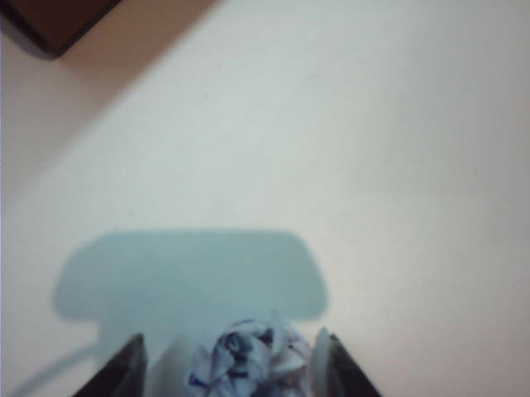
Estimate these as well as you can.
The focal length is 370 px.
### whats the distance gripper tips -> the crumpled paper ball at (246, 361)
0.6 cm

